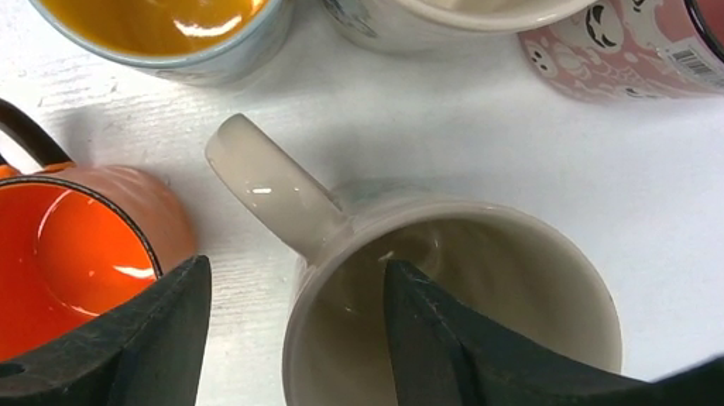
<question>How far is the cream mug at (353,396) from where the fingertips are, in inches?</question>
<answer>2.8 in</answer>
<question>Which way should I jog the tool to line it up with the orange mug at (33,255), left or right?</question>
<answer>left</answer>
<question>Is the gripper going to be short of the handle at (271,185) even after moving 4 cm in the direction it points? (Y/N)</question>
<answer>N</answer>
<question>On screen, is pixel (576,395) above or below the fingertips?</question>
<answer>below</answer>
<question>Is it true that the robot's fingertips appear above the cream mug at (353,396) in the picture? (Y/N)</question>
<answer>Y</answer>
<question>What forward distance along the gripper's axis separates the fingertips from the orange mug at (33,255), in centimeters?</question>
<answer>6.8 cm</answer>
